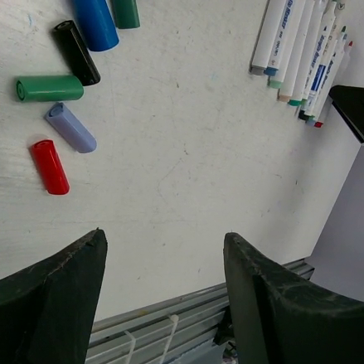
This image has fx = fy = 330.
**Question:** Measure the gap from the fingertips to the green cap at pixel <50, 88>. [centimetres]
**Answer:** 9.2 cm.

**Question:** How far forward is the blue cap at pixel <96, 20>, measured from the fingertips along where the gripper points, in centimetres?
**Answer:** 8.7 cm.

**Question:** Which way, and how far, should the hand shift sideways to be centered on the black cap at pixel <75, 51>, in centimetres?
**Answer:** 4.5 cm to the left.

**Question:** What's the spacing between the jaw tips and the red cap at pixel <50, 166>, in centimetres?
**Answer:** 7.8 cm.

